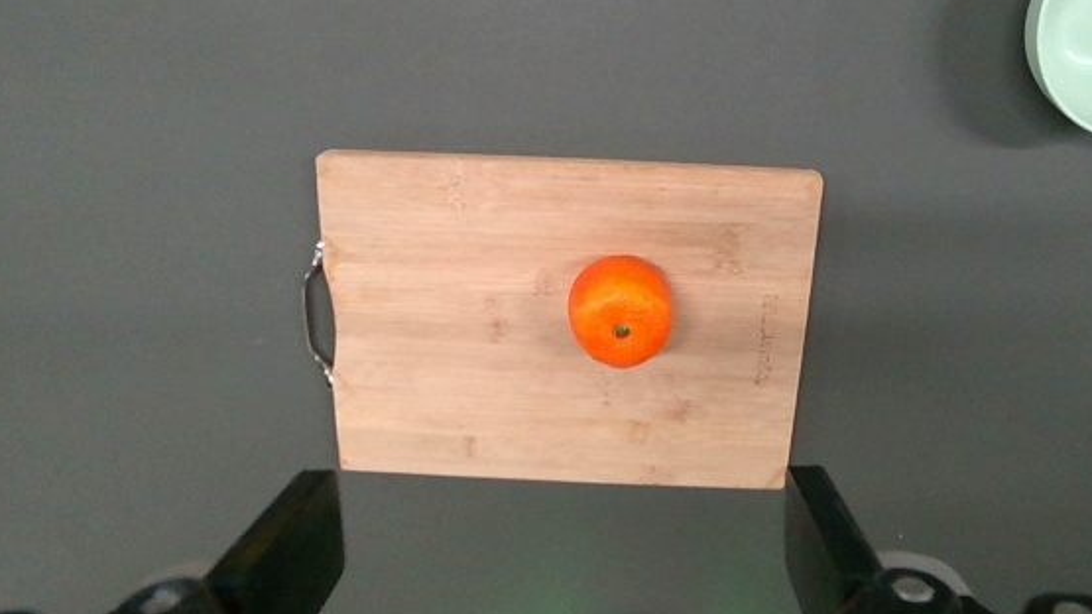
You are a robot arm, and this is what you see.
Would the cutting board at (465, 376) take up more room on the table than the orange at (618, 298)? yes
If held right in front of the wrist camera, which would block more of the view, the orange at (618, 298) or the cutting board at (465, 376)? the cutting board
